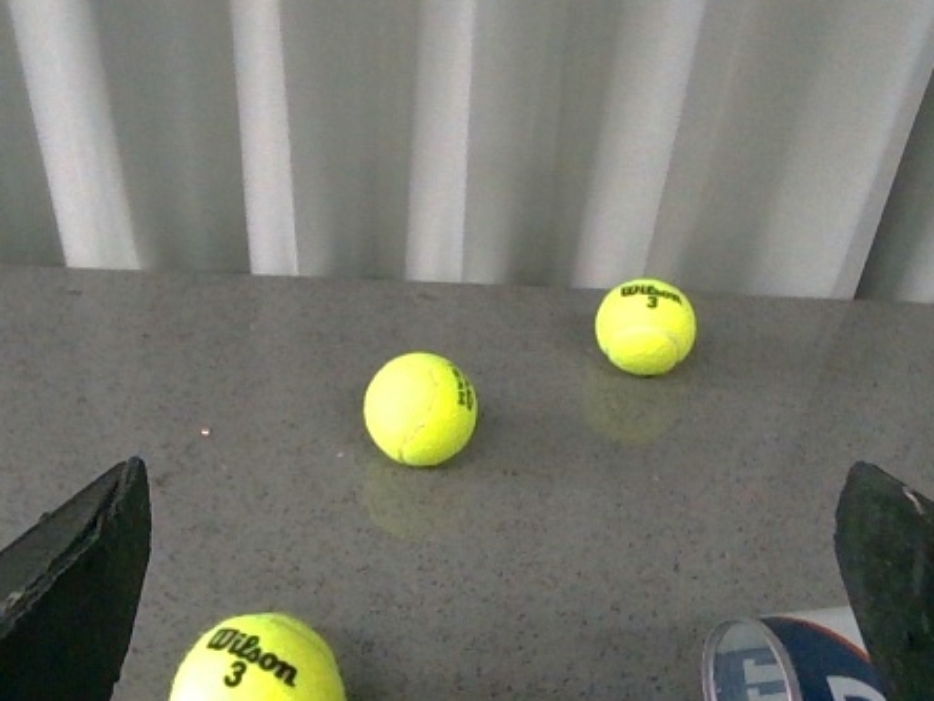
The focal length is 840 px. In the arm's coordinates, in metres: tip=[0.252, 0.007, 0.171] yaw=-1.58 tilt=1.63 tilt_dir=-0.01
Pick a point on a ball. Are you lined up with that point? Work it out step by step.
Ball: pixel (257, 691)
Spot straight below the gripper: below the image
Gap right in the image ≈ -0.058 m
Gap up in the image ≈ 0.132 m
Image right, in the arm's axes = (cos(yaw), sin(yaw)) = (cos(-1.58), sin(-1.58)) = (-0.009, -1.000)
Image up, in the arm's axes = (-sin(yaw), cos(yaw)) = (1.000, -0.009)
Move = gap right × image right + gap up × image up = -0.058 × (-0.009, -1.000) + 0.132 × (1.000, -0.009) = (0.133, 0.057) m
Target = tip + move = (0.252, 0.007) + (0.133, 0.057) = (0.385, 0.064) m
Distance to move = √(0.133² + 0.057²) = 0.145 m
Lined up (within 0.02 m)? 0.145 ≥ 0.02, so no
